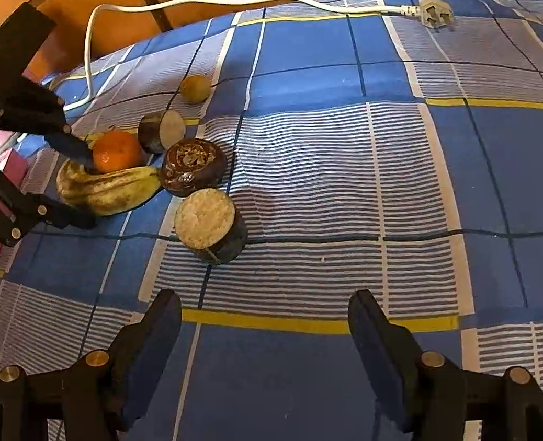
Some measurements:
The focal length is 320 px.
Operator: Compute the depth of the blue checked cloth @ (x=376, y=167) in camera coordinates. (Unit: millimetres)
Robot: Around 186 millimetres.
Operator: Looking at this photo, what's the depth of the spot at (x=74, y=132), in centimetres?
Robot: Around 30 centimetres.
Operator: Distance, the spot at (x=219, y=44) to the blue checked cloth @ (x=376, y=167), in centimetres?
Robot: Around 23 centimetres.
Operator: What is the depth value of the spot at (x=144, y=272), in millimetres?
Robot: Around 187 millimetres.
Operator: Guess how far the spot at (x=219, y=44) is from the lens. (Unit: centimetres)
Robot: Around 31 centimetres.
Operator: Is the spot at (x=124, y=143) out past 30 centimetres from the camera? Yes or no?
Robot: No.
